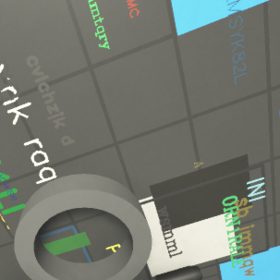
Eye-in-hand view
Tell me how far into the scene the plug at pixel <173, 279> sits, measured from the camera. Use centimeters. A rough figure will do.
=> 24 centimeters
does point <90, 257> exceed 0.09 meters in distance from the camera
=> yes
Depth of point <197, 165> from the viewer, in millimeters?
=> 215 millimeters
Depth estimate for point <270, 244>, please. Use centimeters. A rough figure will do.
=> 26 centimeters
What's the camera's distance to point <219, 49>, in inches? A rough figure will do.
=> 7 inches
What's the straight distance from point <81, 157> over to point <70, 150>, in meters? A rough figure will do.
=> 0.01 meters
